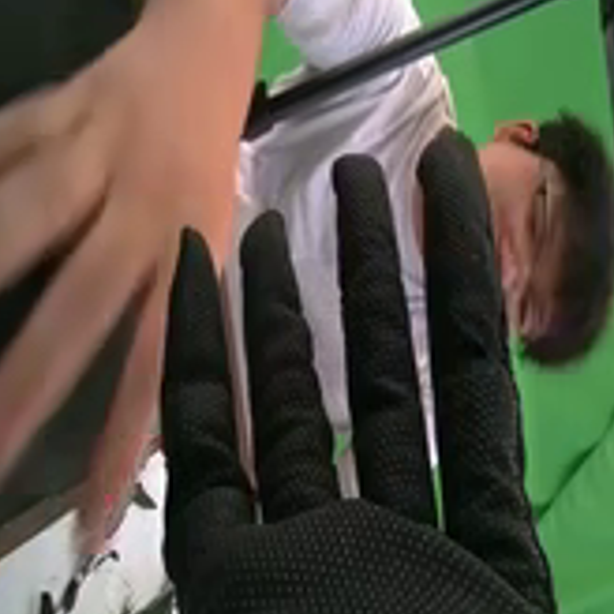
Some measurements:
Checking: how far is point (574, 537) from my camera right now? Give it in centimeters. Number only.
129.2

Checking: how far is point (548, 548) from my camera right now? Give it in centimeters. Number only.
130.5

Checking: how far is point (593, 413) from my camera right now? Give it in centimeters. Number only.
132.0

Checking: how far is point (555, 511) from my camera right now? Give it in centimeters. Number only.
130.8

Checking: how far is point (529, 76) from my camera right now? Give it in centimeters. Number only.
146.4

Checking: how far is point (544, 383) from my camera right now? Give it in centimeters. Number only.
135.1

